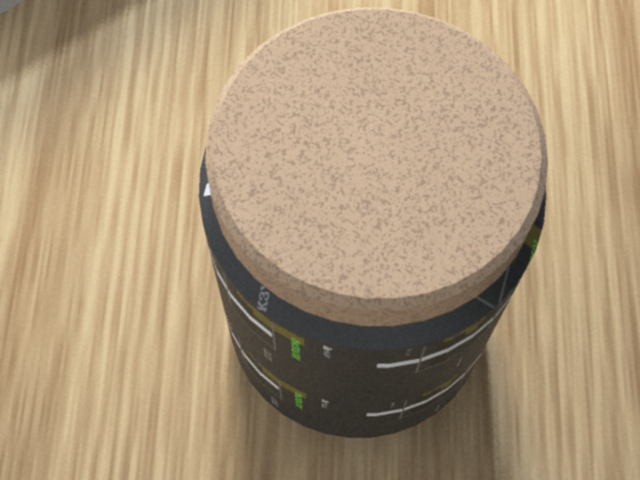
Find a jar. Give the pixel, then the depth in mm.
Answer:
(369, 214), 225 mm

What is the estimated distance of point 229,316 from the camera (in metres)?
0.284

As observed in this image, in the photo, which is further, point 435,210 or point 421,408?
point 421,408

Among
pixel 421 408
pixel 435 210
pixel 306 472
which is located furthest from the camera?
pixel 306 472

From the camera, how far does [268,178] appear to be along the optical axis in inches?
9.01

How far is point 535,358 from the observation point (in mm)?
340

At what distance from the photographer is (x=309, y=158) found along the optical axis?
231 millimetres

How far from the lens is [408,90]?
0.781ft

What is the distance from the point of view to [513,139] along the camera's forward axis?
233 millimetres

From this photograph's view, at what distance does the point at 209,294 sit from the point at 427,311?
0.140 m

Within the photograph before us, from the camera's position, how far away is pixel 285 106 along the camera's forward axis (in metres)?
0.236

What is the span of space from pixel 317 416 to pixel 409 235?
100mm

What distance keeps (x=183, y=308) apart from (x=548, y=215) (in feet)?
0.442

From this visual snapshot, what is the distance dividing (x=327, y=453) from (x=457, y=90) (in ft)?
0.463

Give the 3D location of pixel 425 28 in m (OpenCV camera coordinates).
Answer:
(0.026, -0.052, 0.245)

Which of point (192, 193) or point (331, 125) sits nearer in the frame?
point (331, 125)

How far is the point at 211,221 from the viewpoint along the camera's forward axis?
0.244m

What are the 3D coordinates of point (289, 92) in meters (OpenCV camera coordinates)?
(-0.007, -0.035, 0.238)
